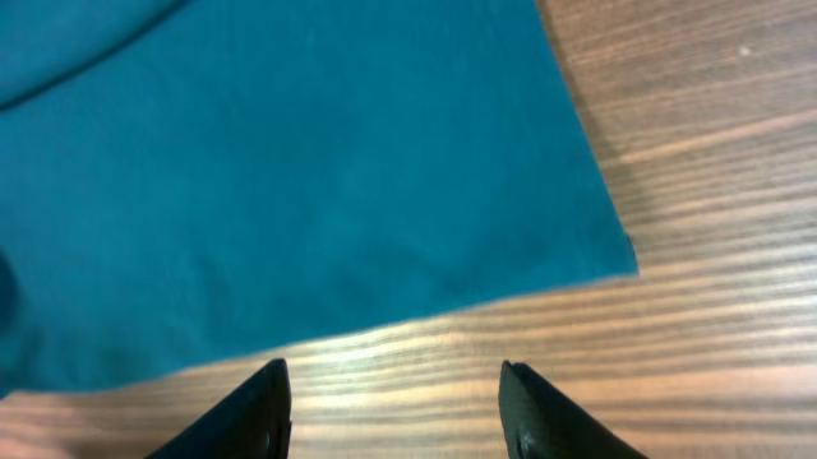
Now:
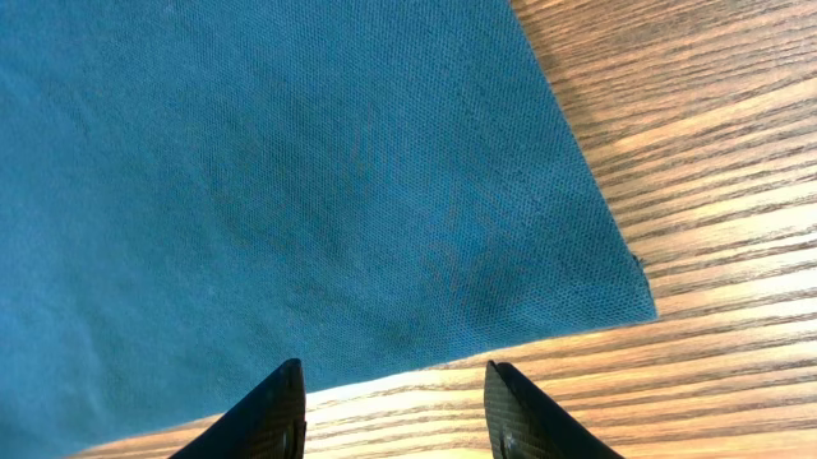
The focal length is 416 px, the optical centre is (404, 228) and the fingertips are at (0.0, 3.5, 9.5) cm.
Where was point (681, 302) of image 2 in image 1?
[658, 272]
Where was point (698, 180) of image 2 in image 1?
[674, 186]
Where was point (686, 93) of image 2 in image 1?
[667, 128]
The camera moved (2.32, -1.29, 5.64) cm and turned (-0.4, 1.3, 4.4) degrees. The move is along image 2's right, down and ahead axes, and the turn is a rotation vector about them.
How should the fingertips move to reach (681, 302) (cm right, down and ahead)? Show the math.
Match in image 1: (658, 272)
Lens distortion: small
Without the rotation = (658, 272) rotated by (0.4, -1.3, -4.4) degrees = (648, 250)
Shift in y = 250 - 302 = -52 px
Pixels from centre = 250 - 228 = 22 px
Depth = (focal length * move down - pixels from centre * move ahead) / shift = (416 * (-1.29) - 22 * 5.64) / (-52) = (-536.64 - 124.08) / (-52) = -660.72 / (-52) = 12.7 cm
Right of the camera = (x - centre x) * depth / focal length = (681 - 404) * 12.7 / 416 = 8.5 cm
Down from the camera = (y - centre y) * depth / focal length = (302 - 228) * 12.7 / 416 = 2.3 cm
From the fingertips = (right, down, depth) - fingertips = (8.5, 2.3, 12.7) - (0.0, 3.5, 9.5) = (8.5, -1.2, 3.2) cm
Between the fingers? no
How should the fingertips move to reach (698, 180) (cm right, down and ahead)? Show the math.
Match in image 1: (674, 186)
Lens distortion: small
Without the rotation = (674, 186) rotated by (0.4, -1.3, -4.4) degrees = (657, 164)
Shift in x = 657 - 698 = -41 px
Pixels from centre = 657 - 404 = 253 px
Depth = (focal length * move right - pixels from centre * move ahead) / shift = (416 * 2.32 - 253 * 5.64) / (-41) = (965.12 - 1426.92) / (-41) = -461.8 / (-41) = 11.3 cm
Right of the camera = (x - centre x) * depth / focal length = (698 - 404) * 11.3 / 416 = 8.0 cm
Down from the camera = (y - centre y) * depth / focal length = (180 - 228) * 11.3 / 416 = -1.3 cm
From the fingertips = (right, down, depth) - fingertips = (8.0, -1.3, 11.3) - (0.0, 3.5, 9.5) = (8.0, -4.8, 1.8) cm
Between the fingers? no
